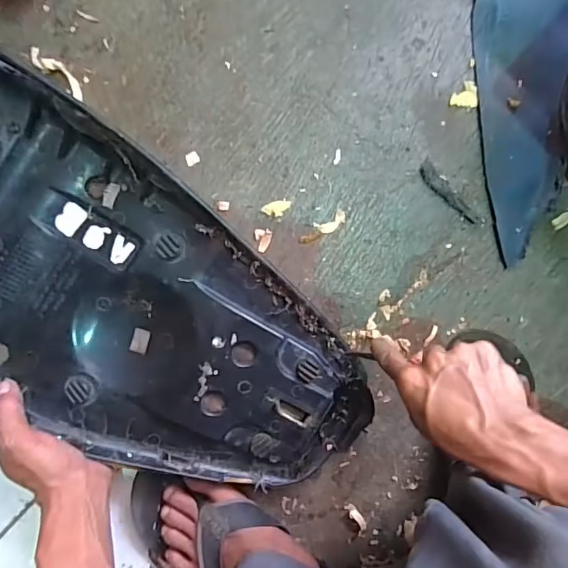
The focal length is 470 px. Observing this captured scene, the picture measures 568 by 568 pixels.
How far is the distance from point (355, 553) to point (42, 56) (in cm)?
62.7

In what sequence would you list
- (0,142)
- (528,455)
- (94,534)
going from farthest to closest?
(0,142) > (94,534) > (528,455)

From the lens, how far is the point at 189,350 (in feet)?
1.524

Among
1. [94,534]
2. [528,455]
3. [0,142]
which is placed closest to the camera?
[528,455]

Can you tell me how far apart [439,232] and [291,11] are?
27.0 centimetres

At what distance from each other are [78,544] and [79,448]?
0.086m

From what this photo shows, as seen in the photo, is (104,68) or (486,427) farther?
(104,68)

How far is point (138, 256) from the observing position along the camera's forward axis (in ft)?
1.558

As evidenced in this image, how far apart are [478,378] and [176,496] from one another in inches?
13.47

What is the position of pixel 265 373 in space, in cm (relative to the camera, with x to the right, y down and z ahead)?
(-1.4, 9.2, 47.4)

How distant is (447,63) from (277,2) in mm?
183

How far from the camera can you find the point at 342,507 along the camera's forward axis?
1.735 feet

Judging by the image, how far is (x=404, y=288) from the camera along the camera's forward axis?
0.507m

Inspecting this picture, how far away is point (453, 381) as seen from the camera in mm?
347

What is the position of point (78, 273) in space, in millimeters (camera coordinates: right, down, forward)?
(-189, -7, 477)

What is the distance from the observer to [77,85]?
19.87 inches

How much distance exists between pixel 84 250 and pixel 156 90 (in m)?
0.174

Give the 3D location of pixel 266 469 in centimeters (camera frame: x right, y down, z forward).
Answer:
(-1.5, 20.0, 49.7)

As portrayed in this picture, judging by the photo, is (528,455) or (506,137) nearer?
(528,455)

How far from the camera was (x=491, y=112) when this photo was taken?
48.1cm

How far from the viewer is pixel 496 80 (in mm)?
478

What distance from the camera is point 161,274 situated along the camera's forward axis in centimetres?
46.9
